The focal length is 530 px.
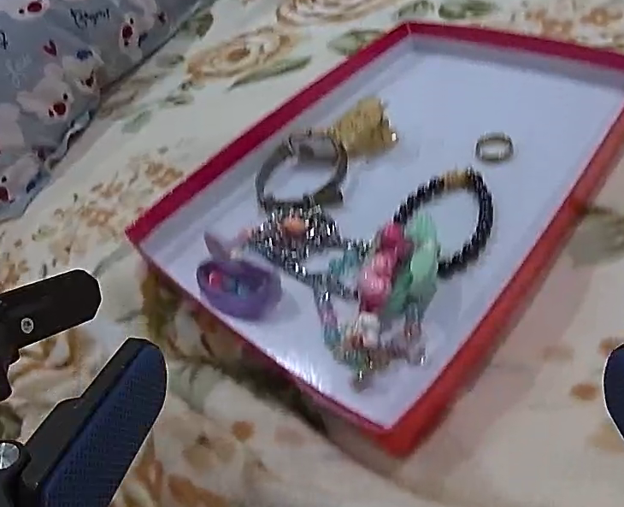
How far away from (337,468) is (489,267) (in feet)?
0.371

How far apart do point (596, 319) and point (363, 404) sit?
10.0cm

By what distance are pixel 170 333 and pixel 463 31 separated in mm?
292

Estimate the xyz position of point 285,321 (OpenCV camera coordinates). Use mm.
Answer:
(-12, 32, 245)

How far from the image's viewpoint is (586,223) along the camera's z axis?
0.739 feet

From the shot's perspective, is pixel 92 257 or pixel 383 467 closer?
pixel 383 467

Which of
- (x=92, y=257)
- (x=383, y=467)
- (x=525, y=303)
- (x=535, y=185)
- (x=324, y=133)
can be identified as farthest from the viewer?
(x=92, y=257)

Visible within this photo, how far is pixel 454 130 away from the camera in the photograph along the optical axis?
0.308 m

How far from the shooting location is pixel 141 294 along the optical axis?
294 mm

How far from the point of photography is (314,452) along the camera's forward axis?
7.48 inches

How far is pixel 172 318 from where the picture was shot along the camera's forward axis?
0.879 feet

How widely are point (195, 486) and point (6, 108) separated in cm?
46.9

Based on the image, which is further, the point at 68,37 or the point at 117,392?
the point at 68,37

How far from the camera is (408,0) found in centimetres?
49.4

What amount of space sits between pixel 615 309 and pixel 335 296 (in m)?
0.125

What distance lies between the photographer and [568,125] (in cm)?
27.9

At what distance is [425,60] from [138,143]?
0.283 m

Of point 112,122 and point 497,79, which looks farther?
point 112,122

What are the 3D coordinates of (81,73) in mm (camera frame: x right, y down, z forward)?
(-277, -201, 551)

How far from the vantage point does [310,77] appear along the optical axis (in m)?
0.452

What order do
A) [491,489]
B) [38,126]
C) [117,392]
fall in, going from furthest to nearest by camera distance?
[38,126], [491,489], [117,392]

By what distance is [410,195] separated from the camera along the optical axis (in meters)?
0.275

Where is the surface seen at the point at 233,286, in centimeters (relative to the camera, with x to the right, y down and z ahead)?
(-3.8, 1.7, 25.6)
